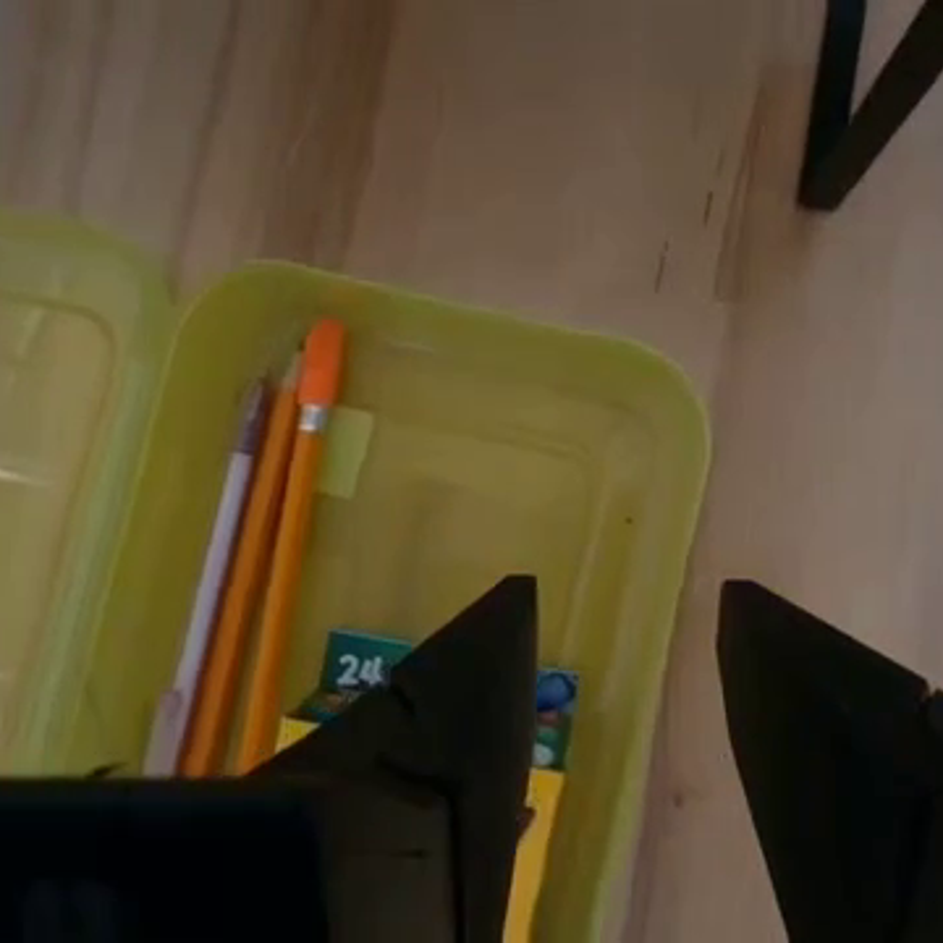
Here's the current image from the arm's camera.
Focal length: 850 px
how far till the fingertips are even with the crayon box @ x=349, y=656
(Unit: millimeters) 108 mm
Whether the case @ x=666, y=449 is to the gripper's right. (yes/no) Yes
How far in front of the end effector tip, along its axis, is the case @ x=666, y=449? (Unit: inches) 5.2 in
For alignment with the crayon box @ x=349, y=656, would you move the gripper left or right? Left
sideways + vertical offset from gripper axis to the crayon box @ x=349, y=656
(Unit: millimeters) 70 mm to the left; 71 mm down
